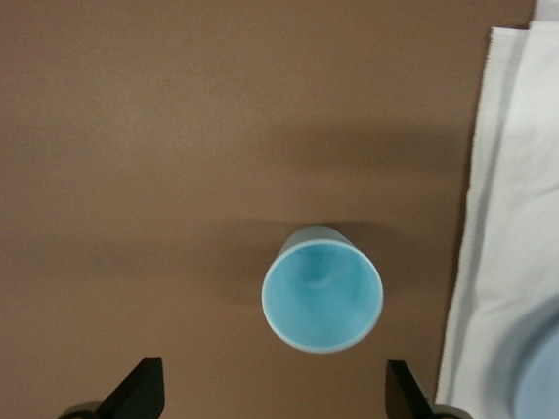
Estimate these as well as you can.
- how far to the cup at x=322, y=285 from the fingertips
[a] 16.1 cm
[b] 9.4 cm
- [a]
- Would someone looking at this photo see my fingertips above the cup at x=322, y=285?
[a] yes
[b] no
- [b]
